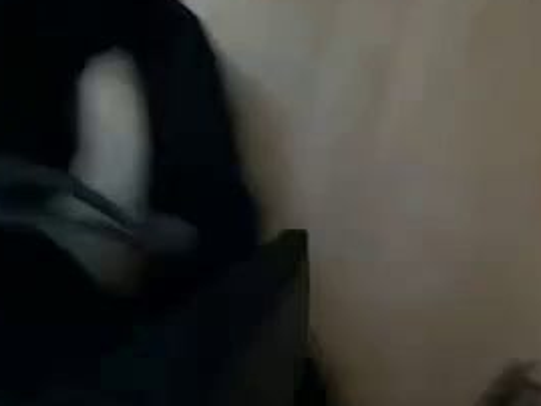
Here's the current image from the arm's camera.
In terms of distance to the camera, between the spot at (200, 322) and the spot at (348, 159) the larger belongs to the spot at (348, 159).
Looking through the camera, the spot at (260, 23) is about 15.7in away.
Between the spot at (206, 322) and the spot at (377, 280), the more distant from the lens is the spot at (377, 280).
